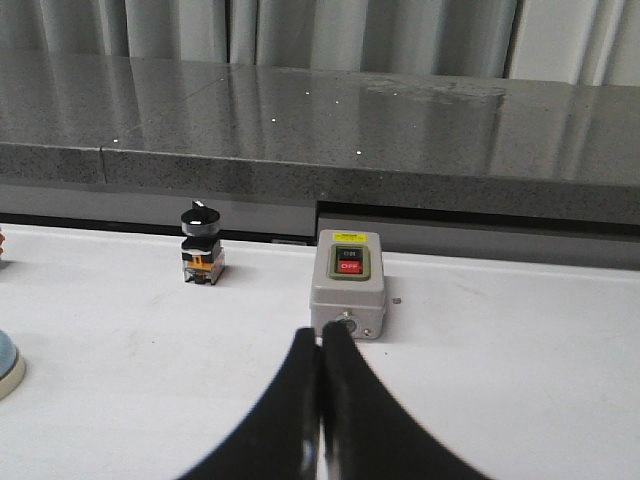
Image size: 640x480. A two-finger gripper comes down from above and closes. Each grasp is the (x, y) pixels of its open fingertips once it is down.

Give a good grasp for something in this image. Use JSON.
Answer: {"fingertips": [[169, 238], [233, 233]]}

